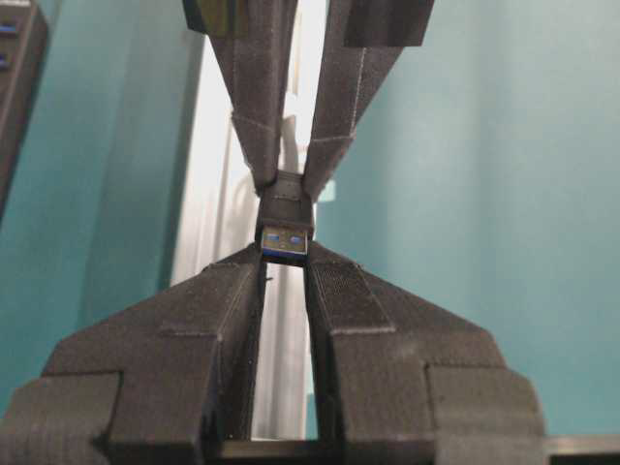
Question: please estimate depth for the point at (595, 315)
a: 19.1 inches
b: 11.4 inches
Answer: b: 11.4 inches

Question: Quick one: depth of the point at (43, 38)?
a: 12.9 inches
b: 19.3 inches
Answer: a: 12.9 inches

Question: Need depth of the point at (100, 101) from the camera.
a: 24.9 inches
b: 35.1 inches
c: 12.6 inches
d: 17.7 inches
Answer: c: 12.6 inches

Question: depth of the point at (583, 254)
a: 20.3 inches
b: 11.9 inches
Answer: b: 11.9 inches

